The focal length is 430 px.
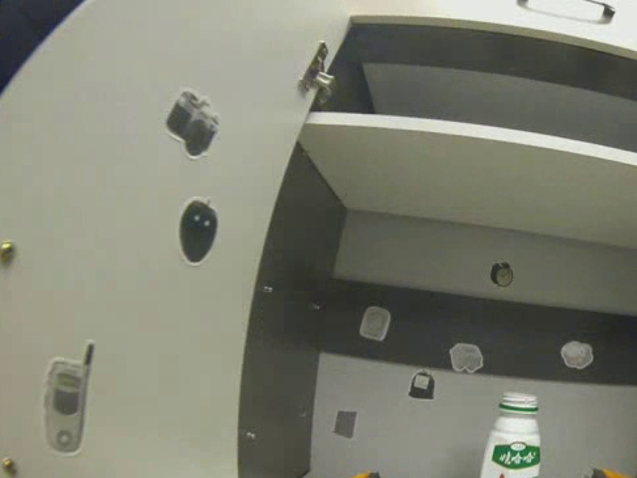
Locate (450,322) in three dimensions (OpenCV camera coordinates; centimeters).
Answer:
(17.9, 13.2, 54.4)

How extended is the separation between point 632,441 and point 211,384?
1.850 ft

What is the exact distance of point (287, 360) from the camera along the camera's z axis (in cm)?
46.9

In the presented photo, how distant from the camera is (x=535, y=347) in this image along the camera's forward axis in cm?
49.6

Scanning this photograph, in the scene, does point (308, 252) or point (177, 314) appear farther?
point (308, 252)

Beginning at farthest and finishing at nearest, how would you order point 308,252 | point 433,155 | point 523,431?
point 308,252
point 433,155
point 523,431

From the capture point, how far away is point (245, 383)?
0.36 meters

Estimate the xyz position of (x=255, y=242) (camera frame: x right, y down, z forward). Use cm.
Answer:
(-5.6, 0.3, 36.7)

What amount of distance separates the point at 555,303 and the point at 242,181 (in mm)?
451

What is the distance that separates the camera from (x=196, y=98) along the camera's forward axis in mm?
252

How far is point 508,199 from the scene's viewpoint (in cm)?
45.6

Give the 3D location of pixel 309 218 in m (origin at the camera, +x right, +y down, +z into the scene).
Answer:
(-0.012, -0.028, 0.498)

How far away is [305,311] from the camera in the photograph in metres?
0.52

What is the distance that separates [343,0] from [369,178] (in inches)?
9.76

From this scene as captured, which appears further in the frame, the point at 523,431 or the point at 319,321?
the point at 319,321

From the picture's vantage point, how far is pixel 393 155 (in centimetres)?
42.6

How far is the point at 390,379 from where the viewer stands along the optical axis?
54.9 cm

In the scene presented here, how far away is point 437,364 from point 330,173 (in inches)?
12.68

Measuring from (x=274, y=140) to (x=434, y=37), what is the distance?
246 mm

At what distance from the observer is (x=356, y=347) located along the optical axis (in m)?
0.58

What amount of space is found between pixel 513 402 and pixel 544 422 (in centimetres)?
22.1

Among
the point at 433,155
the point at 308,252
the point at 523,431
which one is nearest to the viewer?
the point at 523,431
